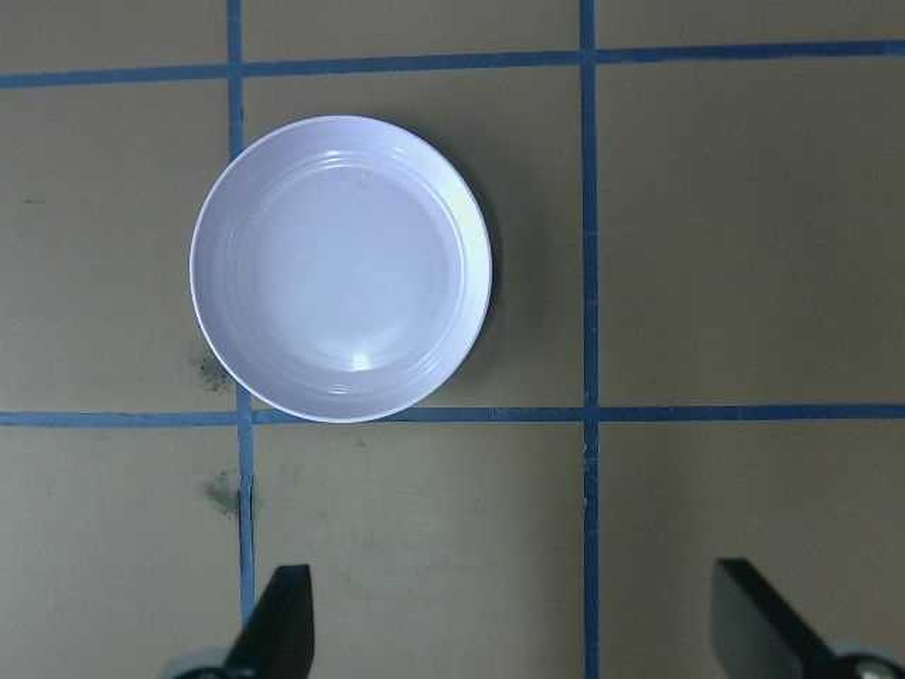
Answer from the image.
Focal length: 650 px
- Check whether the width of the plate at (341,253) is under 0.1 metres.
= No
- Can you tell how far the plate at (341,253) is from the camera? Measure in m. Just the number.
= 0.444
